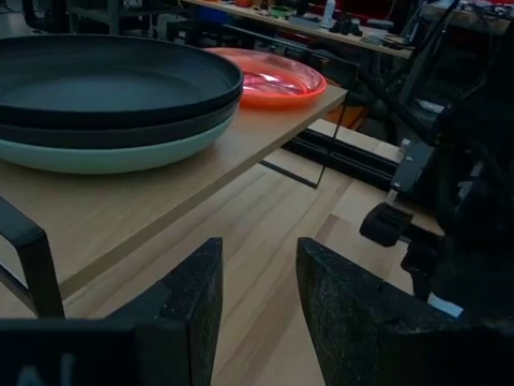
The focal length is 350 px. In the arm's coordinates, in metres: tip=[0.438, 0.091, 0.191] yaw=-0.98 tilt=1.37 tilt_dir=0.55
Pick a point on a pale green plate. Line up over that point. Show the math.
Pale green plate: pixel (81, 154)
Where the gripper would land: below the picture
Gap right in the picture ≈ -0.084 m
Gap up in the picture ≈ 0.073 m
Picture right, in the arm's axes = (cos(yaw), sin(yaw)) = (cos(-0.98), sin(-0.98)) = (0.557, -0.830)
Picture up, in the arm's axes = (-sin(yaw), cos(yaw)) = (0.830, 0.557)
Move = gap right × picture right + gap up × picture up = -0.084 × (0.557, -0.830) + 0.073 × (0.830, 0.557) = (0.014, 0.110) m
Target = tip + move = (0.438, 0.091) + (0.014, 0.110) = (0.452, 0.201) m
Length of the move = √(0.014² + 0.110²) = 0.111 m
Already lined up (within 0.02 m)? 0.111 ≥ 0.02, so no
